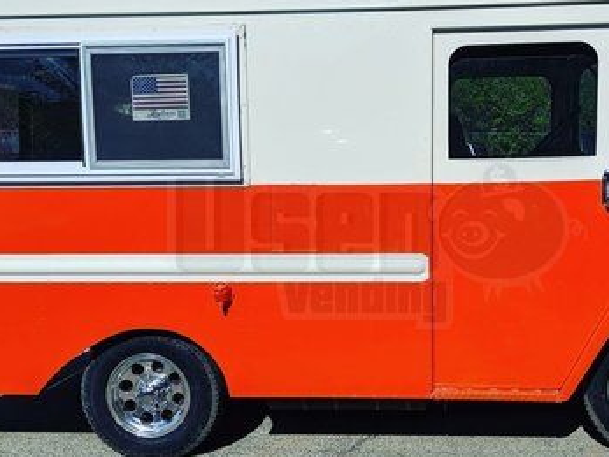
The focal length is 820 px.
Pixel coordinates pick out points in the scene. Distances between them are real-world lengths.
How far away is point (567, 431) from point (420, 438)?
914 millimetres

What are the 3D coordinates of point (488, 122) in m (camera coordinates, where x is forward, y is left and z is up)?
(4.35, -0.99, 0.57)

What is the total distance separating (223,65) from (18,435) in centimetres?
272

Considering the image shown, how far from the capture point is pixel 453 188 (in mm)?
4289

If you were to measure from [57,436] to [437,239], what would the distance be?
272 cm

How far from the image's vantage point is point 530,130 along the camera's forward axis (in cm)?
434

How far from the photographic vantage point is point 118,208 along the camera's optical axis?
4530mm

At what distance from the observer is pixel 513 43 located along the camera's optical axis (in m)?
4.20

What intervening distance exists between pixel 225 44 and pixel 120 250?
125cm

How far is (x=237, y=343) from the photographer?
15.0 ft

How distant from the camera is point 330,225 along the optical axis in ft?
14.4

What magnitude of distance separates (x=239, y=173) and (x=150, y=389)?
4.44 feet

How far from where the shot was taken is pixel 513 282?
14.1 feet

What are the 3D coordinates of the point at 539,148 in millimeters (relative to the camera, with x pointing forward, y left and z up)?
(4293, -1256, 428)

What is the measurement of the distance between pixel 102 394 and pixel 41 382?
1.12ft

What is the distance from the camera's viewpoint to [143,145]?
14.8 ft

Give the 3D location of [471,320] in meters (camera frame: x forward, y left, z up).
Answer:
(4.37, -0.90, -0.50)

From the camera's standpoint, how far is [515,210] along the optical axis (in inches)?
168
